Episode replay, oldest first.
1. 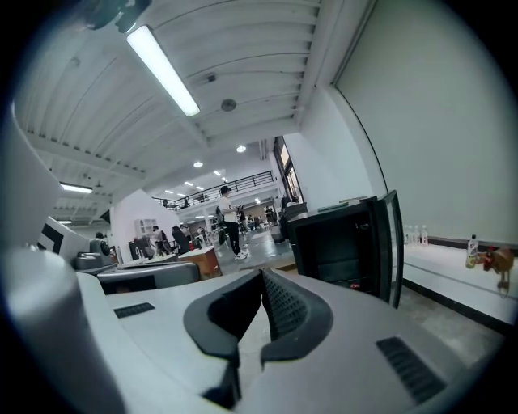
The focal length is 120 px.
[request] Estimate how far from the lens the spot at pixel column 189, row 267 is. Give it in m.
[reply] about 0.11 metres
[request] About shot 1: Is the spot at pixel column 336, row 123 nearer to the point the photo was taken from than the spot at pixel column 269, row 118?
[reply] yes
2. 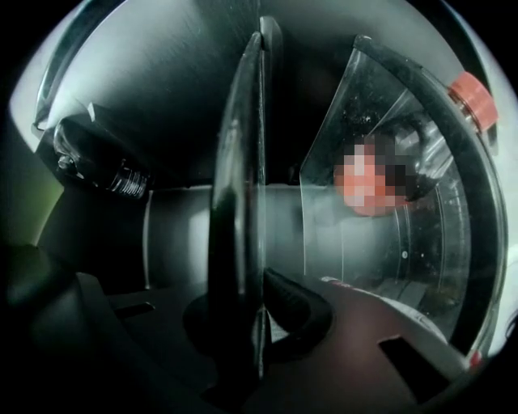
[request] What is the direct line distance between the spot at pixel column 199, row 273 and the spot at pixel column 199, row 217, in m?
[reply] about 0.13 metres
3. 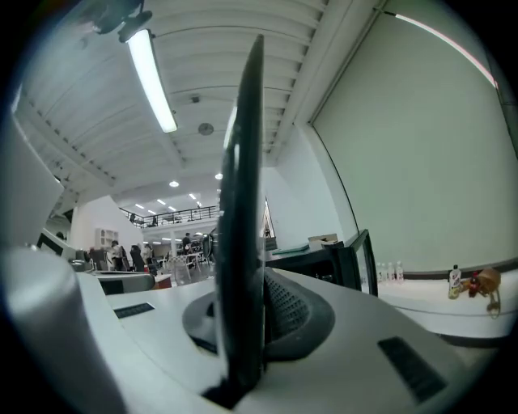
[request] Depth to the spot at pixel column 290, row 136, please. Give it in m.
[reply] about 2.08 metres
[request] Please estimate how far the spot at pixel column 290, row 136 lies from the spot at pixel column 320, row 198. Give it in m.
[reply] about 1.36 metres
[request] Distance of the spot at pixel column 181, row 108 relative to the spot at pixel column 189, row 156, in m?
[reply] about 1.11 metres
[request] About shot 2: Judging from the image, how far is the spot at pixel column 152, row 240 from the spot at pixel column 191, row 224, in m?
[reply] about 0.13 metres
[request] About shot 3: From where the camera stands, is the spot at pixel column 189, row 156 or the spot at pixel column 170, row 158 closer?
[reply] the spot at pixel column 170, row 158
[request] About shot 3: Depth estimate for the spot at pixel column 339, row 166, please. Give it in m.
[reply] about 1.40 metres
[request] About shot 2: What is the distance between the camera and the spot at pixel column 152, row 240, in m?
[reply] about 0.26 metres
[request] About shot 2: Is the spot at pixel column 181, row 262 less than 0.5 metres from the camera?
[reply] yes
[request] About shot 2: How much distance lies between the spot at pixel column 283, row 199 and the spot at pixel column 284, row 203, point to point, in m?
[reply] about 0.01 metres
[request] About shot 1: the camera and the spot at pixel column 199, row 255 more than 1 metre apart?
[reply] yes
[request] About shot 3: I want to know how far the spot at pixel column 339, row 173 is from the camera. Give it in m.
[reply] about 1.44 metres
